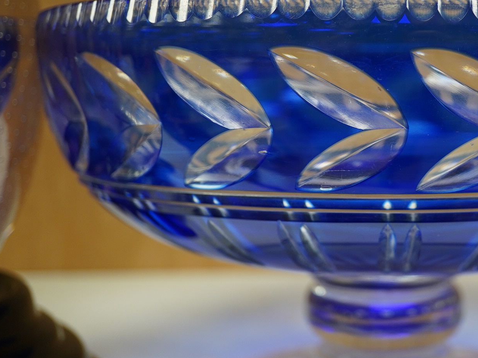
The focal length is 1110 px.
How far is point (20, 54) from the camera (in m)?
0.410
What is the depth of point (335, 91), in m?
0.320
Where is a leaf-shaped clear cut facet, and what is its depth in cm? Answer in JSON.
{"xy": [336, 88], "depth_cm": 32.0}
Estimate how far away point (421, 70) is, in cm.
31.9
